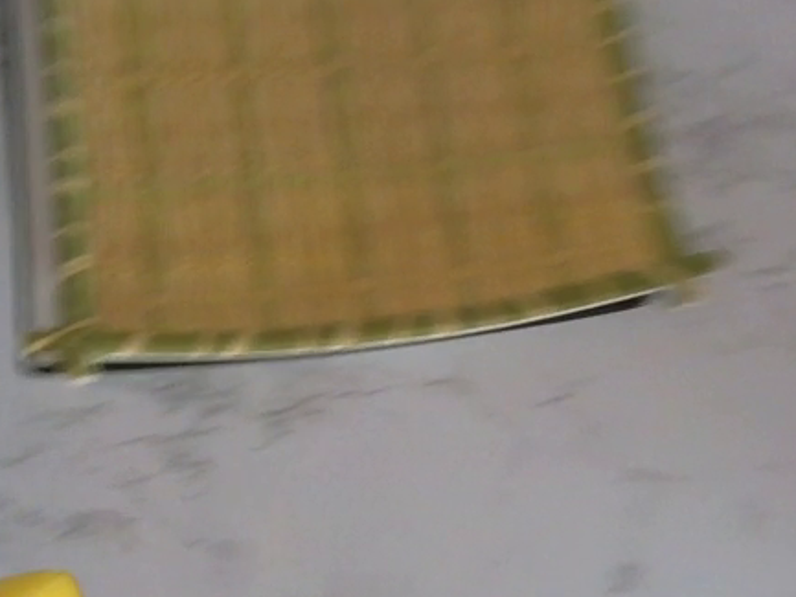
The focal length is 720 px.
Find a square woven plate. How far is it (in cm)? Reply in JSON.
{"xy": [285, 153], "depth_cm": 25.5}
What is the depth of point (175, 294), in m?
0.236
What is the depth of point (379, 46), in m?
0.266
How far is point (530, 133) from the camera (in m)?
0.265
